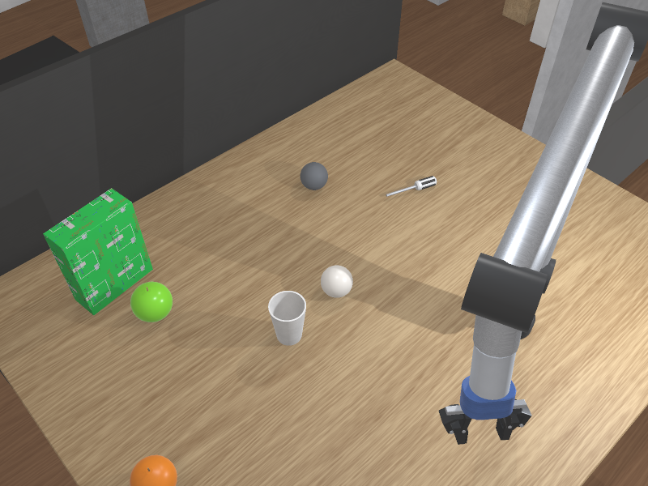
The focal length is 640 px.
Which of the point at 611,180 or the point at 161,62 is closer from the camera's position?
the point at 161,62

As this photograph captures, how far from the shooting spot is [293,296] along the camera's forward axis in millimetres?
1225

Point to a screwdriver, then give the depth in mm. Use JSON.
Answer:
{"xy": [419, 185], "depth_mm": 1526}

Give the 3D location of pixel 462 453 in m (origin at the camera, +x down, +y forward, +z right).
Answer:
(0.365, 1.113, 0.241)

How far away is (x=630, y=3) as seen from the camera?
2.505 m

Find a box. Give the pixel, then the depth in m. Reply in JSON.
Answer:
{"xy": [100, 250], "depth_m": 1.225}

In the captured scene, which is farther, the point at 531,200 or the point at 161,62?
the point at 161,62

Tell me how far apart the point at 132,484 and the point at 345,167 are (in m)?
0.890

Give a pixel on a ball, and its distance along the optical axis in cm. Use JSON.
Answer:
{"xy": [313, 176], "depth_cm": 149.5}

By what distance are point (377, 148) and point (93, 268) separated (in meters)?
0.770

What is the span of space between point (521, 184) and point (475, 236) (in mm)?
222

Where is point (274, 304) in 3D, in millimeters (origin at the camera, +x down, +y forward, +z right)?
(119, 1225, -94)

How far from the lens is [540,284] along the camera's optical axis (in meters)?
0.648

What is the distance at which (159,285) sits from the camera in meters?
1.268

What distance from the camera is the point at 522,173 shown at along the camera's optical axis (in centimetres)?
158.4

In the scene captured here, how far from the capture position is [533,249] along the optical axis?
683mm

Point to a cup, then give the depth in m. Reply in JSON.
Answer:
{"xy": [287, 310], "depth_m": 1.256}

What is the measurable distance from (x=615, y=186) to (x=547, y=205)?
0.966 m

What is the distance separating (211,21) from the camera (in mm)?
1375

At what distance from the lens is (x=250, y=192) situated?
60.60 inches

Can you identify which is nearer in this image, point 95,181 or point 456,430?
point 456,430
